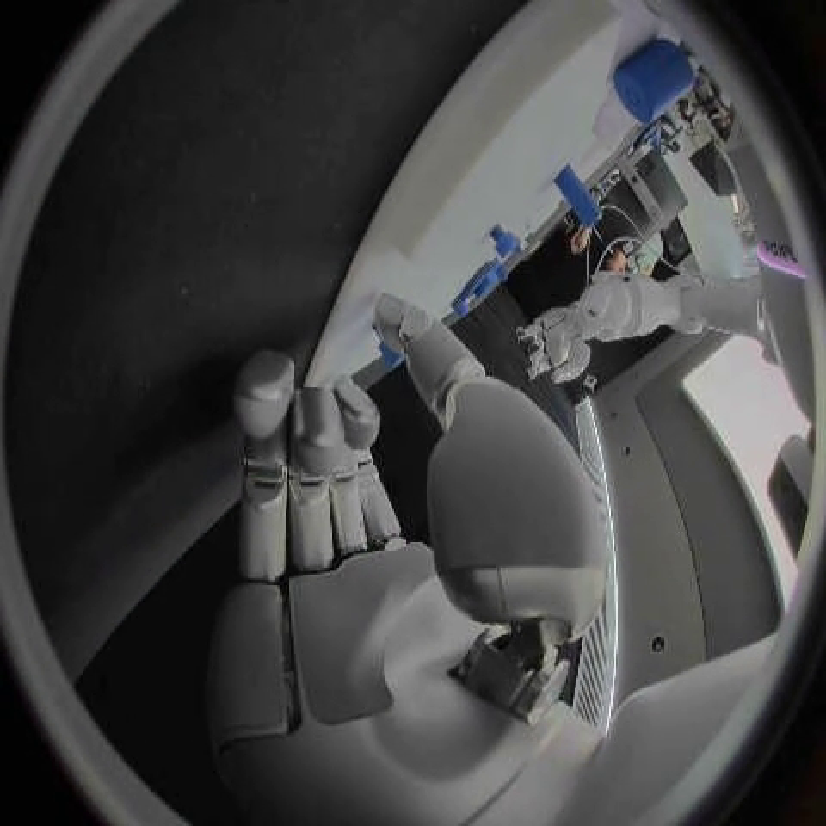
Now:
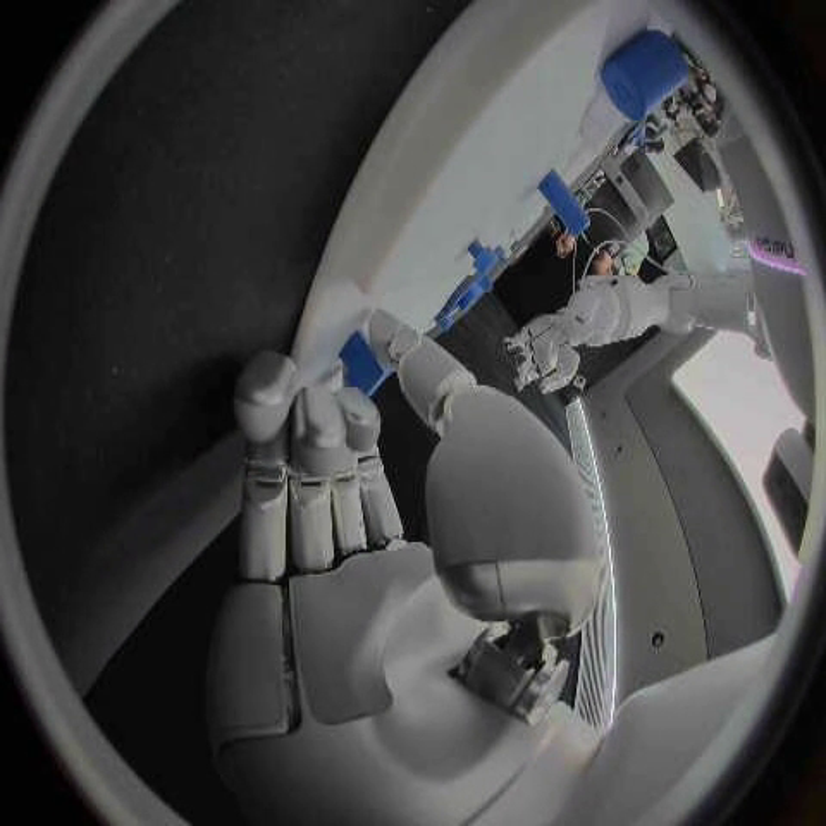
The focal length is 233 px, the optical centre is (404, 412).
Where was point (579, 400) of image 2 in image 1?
[589, 400]
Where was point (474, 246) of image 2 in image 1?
[495, 231]
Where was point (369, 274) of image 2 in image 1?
[412, 242]
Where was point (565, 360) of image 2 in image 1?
[576, 353]
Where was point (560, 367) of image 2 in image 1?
[571, 359]
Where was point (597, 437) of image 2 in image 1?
[606, 438]
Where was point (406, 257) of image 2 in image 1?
[443, 231]
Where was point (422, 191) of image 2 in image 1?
[462, 176]
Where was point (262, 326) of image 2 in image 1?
[311, 281]
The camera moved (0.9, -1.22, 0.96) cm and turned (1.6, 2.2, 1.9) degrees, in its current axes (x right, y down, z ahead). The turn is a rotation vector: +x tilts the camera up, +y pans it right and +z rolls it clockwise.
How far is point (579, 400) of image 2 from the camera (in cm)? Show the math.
Same point in image 1: (589, 400)
Lens distortion: too large to triangulate
Depth by eye ≈ 272.8 cm
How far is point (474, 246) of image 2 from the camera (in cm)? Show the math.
Same point in image 1: (495, 231)
Lens distortion: too large to triangulate
Depth by eye ≈ 11.3 cm
